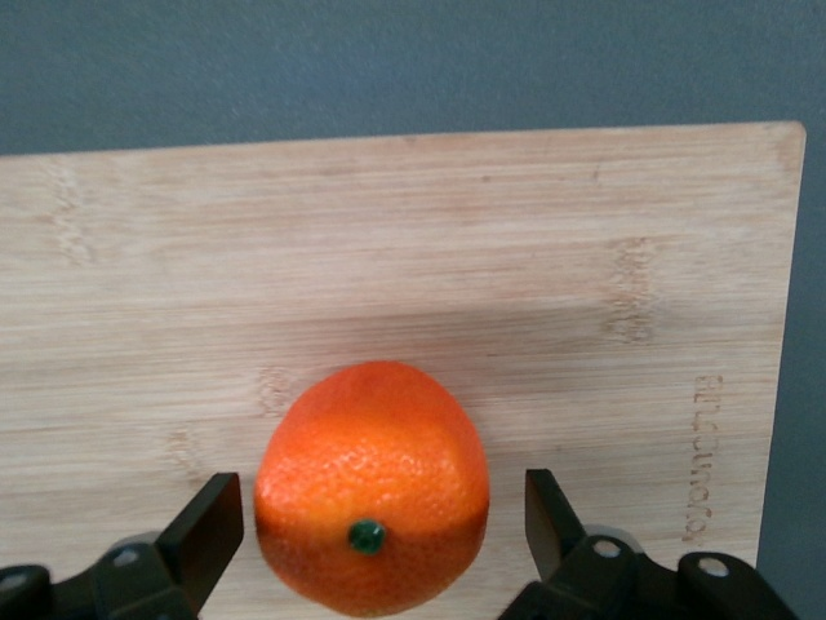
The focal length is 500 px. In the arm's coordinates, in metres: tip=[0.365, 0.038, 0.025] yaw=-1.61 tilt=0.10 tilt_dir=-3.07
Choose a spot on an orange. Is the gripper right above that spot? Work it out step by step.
Orange: pixel (372, 488)
Spot straight below the gripper: (385, 504)
Error right in the picture ~ 0.000 m
Error up in the picture ~ 0.028 m
Picture right, in the arm's axes = (cos(yaw), sin(yaw)) = (cos(-1.61), sin(-1.61)) = (-0.039, -0.999)
Picture up, in the arm's axes = (-sin(yaw), cos(yaw)) = (0.999, -0.039)
Move = error right * picture right + error up * picture up = 0.000 * (-0.039, -0.999) + 0.028 * (0.999, -0.039) = (0.028, -0.001) m
Goal = tip + move = (0.365, 0.038) + (0.028, -0.001) = (0.393, 0.037) m
Length of the move = sqrt(0.028**2 + (-0.001)**2) = 0.028 m
Lined up (within 0.02 m)? 0.028 >= 0.02, so no
